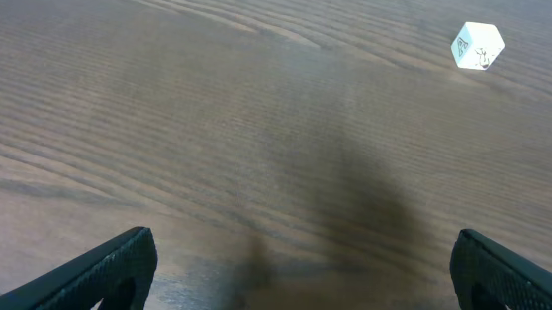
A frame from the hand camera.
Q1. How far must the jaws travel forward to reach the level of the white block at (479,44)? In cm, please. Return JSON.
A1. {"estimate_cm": 21.9}

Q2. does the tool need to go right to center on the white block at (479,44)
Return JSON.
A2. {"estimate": true}

